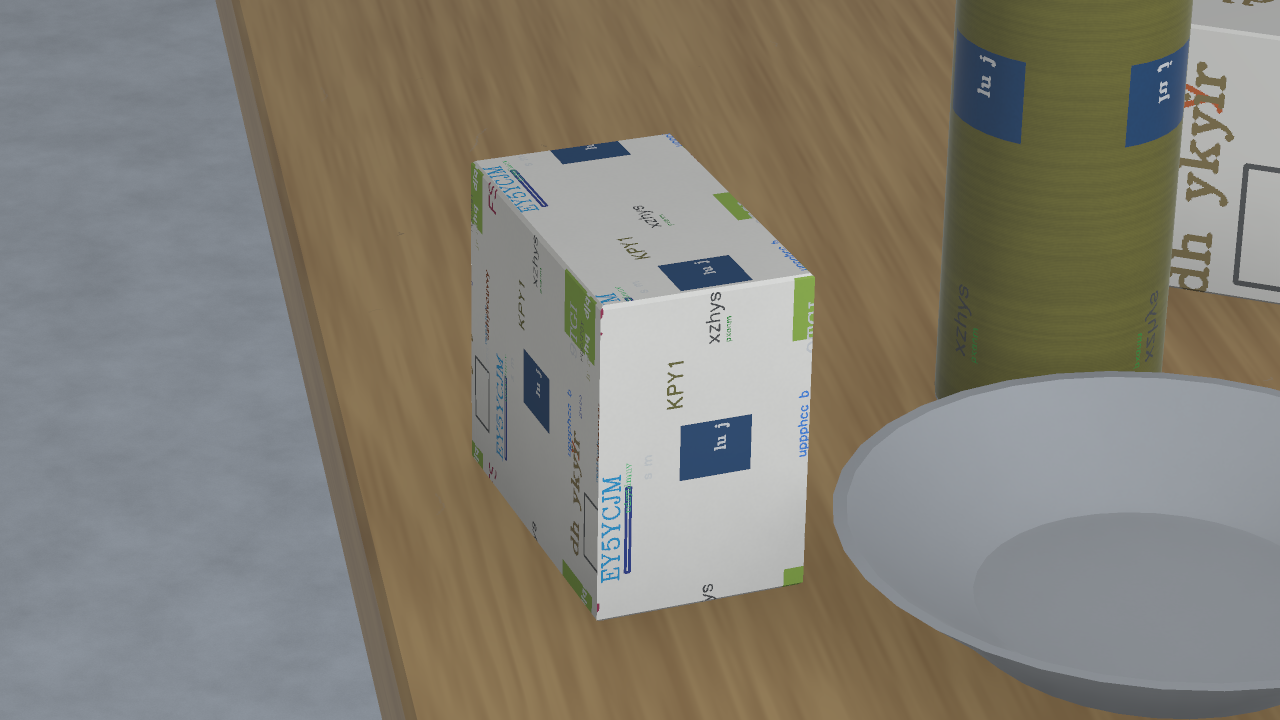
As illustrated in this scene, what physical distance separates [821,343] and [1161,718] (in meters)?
0.184

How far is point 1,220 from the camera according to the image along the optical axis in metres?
2.861

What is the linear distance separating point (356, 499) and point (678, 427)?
0.098 meters

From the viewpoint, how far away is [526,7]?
1.157 metres

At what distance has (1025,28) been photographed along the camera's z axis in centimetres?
85.8

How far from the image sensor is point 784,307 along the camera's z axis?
81.7cm

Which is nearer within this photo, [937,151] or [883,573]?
[883,573]

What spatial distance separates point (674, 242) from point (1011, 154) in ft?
0.296

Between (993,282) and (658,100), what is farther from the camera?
(658,100)

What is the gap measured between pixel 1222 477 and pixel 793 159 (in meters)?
0.218

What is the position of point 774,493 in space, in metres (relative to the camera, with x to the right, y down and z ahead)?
(0.029, 0.029, 0.836)

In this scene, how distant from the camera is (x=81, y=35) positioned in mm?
3191

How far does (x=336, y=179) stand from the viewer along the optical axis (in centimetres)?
104.1

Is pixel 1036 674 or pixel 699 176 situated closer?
pixel 1036 674

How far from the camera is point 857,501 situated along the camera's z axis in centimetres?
83.8

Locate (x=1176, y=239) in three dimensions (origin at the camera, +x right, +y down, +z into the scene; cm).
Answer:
(13.5, -3.0, 98.2)

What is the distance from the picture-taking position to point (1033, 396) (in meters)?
0.885
